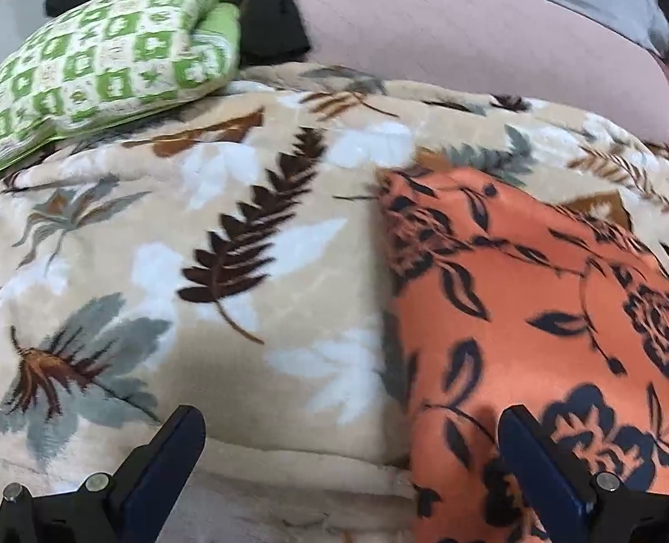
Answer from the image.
farthest of the pink cushion at pixel (x=463, y=34) and the leaf-patterned blanket at pixel (x=237, y=288): the pink cushion
the point at (x=152, y=246) distance to camera: 23.9 centimetres
range to the point at (x=534, y=154): 33.1 centimetres
the point at (x=386, y=47) observed depth: 38.0 centimetres
